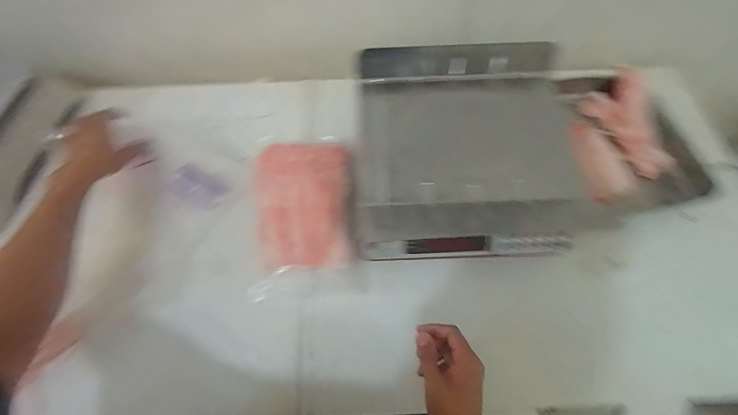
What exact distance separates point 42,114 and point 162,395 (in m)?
0.568

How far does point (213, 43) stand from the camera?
0.815 meters

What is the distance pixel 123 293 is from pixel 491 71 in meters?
0.722

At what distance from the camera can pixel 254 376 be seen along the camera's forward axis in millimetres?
513

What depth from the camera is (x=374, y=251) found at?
53.8cm

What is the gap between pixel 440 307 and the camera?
551 mm

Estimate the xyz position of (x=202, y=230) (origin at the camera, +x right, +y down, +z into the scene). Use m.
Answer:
(-0.287, 0.040, 0.585)

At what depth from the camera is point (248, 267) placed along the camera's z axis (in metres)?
0.553

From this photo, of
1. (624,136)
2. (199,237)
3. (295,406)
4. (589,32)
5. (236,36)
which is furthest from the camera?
(236,36)

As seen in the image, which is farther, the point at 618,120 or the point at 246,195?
the point at 618,120

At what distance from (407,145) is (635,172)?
0.449 metres

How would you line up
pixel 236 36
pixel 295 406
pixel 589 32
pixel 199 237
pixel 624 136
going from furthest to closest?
pixel 236 36 → pixel 589 32 → pixel 624 136 → pixel 199 237 → pixel 295 406

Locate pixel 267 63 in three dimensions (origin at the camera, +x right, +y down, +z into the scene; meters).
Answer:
(-0.271, -0.383, 0.900)

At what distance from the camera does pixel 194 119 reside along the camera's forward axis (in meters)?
0.691

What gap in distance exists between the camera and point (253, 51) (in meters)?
0.868

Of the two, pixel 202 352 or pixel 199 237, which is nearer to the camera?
pixel 202 352

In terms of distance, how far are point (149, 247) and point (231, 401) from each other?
29.0 cm

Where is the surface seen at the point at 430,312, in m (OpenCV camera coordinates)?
(0.100, 0.169, 0.544)

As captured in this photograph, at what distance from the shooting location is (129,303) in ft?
1.748

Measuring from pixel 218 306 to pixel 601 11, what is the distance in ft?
3.088

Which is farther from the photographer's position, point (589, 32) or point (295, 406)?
point (589, 32)

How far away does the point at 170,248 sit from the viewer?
57.2 cm

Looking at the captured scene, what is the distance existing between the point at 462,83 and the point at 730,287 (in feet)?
1.824
